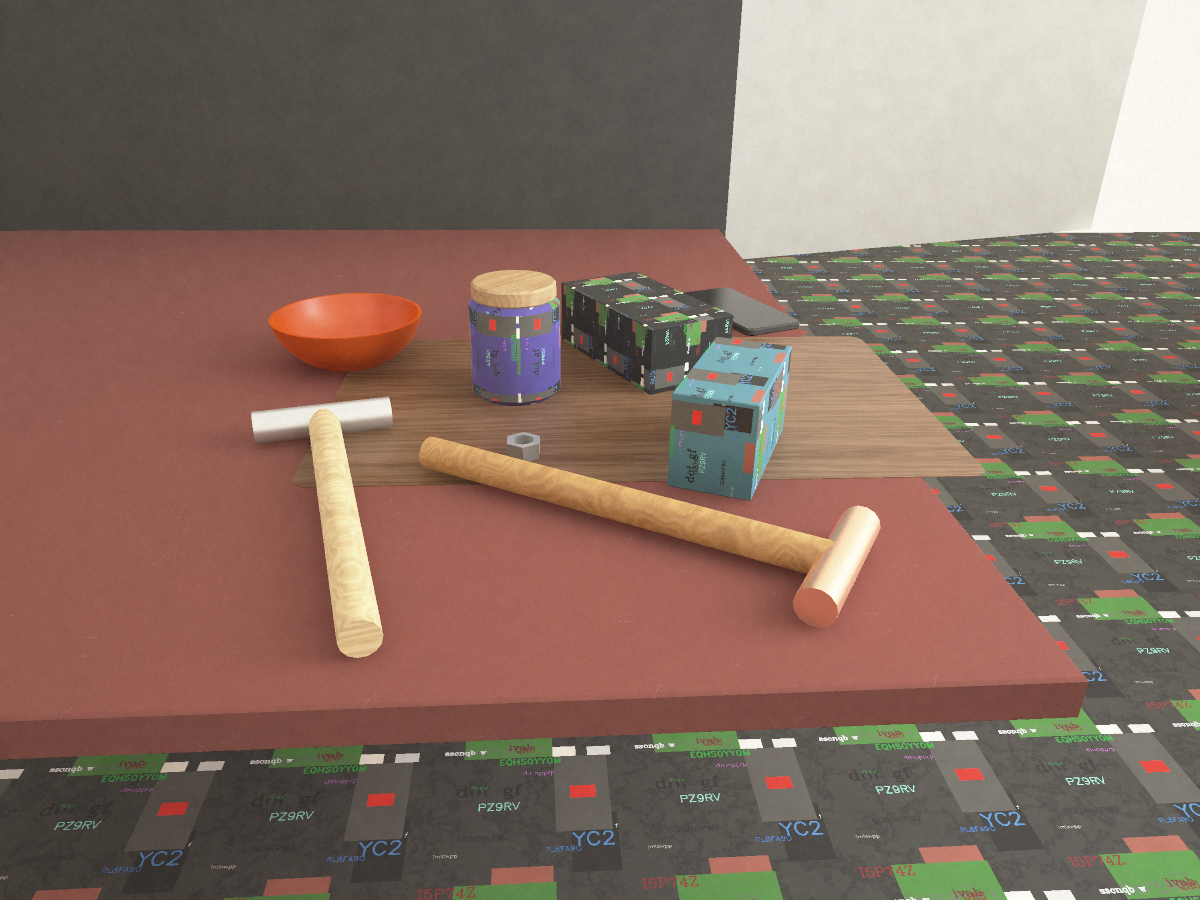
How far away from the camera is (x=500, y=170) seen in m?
1.42

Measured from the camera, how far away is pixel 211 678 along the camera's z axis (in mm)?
495

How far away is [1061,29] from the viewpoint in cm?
490.0

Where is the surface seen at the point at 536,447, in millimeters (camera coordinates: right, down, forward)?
(-50, -2, 728)

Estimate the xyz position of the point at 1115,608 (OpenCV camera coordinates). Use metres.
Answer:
(1.155, 0.355, 2.055)

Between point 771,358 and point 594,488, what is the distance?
7.56 inches

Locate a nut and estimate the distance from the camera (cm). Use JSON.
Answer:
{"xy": [523, 446], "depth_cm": 72.3}

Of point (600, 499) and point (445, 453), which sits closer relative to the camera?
point (600, 499)

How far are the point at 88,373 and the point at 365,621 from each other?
0.56 m

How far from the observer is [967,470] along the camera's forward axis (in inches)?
28.58

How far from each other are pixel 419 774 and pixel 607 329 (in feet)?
3.35

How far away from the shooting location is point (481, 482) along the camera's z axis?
68.6cm

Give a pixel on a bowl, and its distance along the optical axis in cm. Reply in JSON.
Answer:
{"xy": [346, 323], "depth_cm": 96.7}

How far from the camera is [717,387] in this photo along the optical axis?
671 millimetres

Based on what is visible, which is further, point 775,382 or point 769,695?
point 775,382

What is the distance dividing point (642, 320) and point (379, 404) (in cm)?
25.2

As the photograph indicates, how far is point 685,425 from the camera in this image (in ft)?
2.19

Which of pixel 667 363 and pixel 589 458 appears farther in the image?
pixel 667 363

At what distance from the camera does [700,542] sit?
24.08 inches
